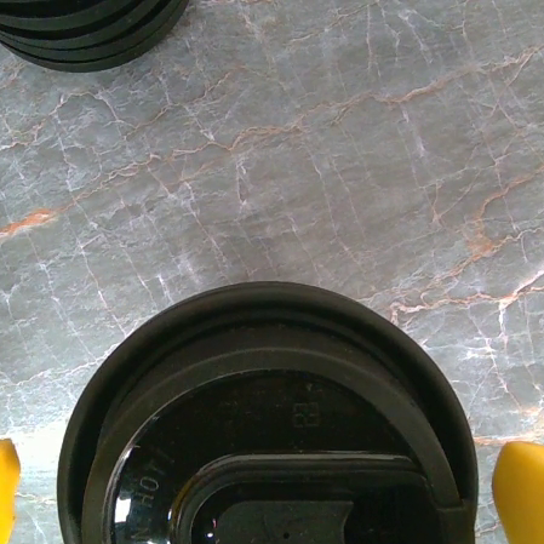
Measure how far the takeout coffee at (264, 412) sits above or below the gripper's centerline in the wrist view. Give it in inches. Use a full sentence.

The tool-frame vertical offset from the gripper line to the takeout coffee at (264, 412) comes out to 0.6 inches up.

